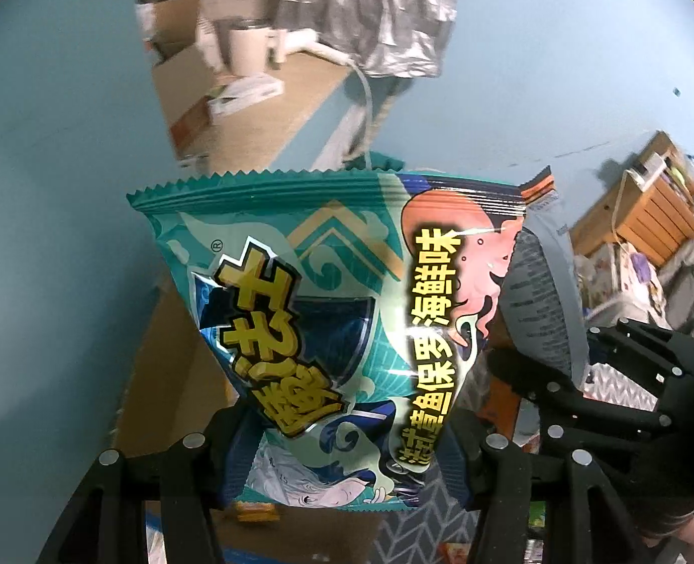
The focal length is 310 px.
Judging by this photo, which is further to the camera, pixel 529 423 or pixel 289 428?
pixel 529 423

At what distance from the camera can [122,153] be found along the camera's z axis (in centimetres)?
19.5

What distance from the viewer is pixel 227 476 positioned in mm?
65

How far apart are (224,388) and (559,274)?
32.4 cm

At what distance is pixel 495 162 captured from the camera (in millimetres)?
1182

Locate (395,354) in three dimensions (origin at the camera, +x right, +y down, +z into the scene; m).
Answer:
(0.013, 0.019, 0.079)

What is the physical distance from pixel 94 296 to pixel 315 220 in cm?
26.6

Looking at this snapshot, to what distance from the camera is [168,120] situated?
315mm

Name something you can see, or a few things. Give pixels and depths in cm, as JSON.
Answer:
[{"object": "teal snack bag", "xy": [325, 309], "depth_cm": 7.5}]

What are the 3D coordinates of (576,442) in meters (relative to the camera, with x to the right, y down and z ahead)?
(0.090, 0.060, 0.082)

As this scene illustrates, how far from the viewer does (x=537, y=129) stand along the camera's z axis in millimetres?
961

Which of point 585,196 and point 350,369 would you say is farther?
point 585,196

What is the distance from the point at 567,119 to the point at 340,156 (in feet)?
3.12

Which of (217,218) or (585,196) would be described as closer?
(217,218)

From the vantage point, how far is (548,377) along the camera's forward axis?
0.12m

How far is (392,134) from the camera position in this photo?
125.0 cm

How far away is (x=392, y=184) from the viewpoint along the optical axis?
65mm
